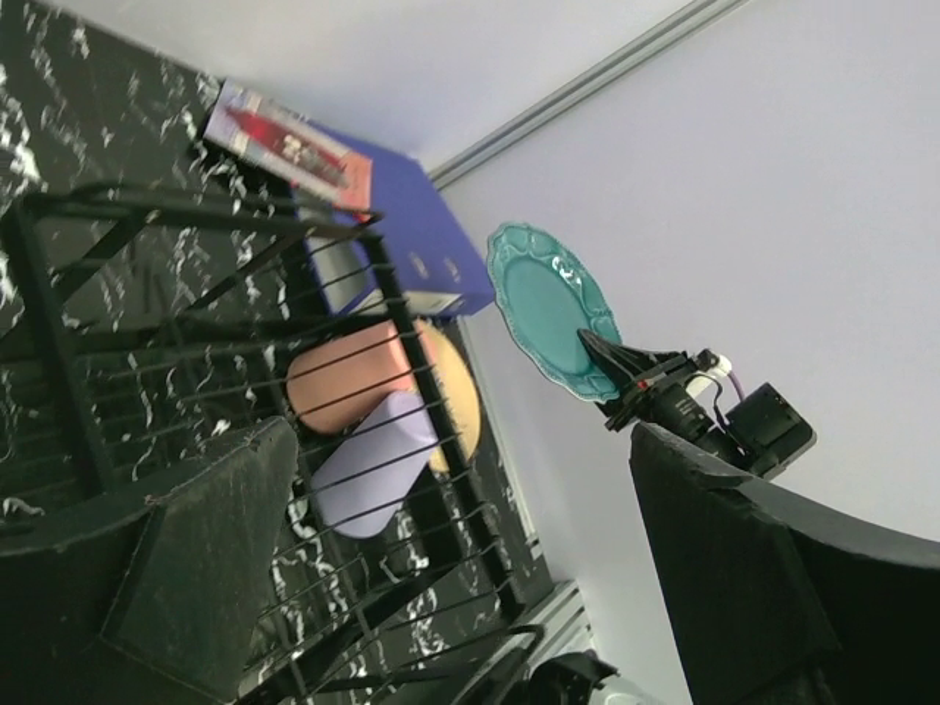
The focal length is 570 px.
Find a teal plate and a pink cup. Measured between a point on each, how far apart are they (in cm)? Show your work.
Teal plate: pixel (550, 297), depth ~ 60.8 cm
Pink cup: pixel (338, 381), depth ~ 53.4 cm
Offset across the image ~ 22.4 cm
Depth offset = 60.8 - 53.4 = 7.4 cm
Total distance = sqrt(offset across the image**2 + depth offset**2) = sqrt(22.4**2 + 7.4**2) = 23.6 cm
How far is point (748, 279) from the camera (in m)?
0.796
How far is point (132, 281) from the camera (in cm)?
49.1
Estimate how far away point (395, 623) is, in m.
0.594
